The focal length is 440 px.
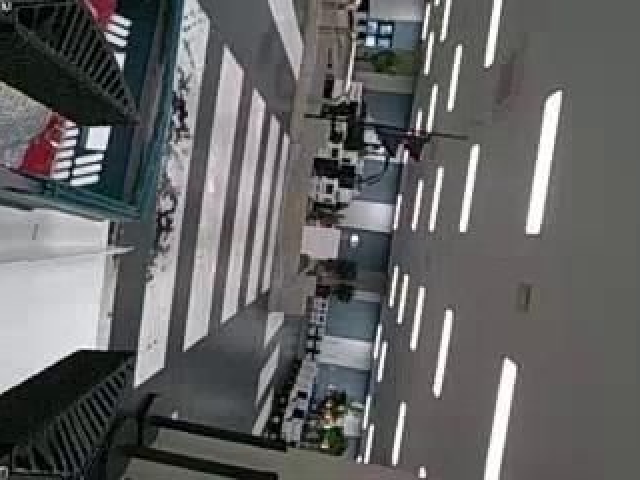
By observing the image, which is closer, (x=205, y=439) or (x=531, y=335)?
(x=205, y=439)

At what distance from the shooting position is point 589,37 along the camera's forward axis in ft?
11.649

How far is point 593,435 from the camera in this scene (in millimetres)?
2693

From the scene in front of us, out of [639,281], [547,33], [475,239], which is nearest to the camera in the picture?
[639,281]

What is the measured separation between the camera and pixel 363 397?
1434.4 centimetres

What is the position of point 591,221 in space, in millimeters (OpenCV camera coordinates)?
(1866, -132, 3100)

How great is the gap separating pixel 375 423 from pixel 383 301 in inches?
162.71

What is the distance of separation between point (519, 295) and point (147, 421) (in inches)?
130.51

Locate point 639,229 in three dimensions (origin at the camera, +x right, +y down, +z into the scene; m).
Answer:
(1.827, -0.064, 2.591)

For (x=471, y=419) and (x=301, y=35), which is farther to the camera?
(x=301, y=35)

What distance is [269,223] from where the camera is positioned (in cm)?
567.7

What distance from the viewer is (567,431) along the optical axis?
116.65 inches

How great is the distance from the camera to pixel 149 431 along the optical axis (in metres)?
2.618

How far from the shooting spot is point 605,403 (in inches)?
103.66

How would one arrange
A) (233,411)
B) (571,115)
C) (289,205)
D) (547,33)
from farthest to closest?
(289,205) > (233,411) > (547,33) > (571,115)

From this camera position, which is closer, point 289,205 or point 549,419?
point 549,419

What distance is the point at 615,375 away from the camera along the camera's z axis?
8.463ft

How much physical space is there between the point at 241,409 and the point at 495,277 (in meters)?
3.569

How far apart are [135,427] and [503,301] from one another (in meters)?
3.594

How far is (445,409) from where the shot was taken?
5883 mm

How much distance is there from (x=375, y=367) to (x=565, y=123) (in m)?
11.210

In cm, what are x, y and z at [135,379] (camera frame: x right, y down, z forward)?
(-104.7, 78.8, 238.5)

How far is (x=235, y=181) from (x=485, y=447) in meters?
3.509
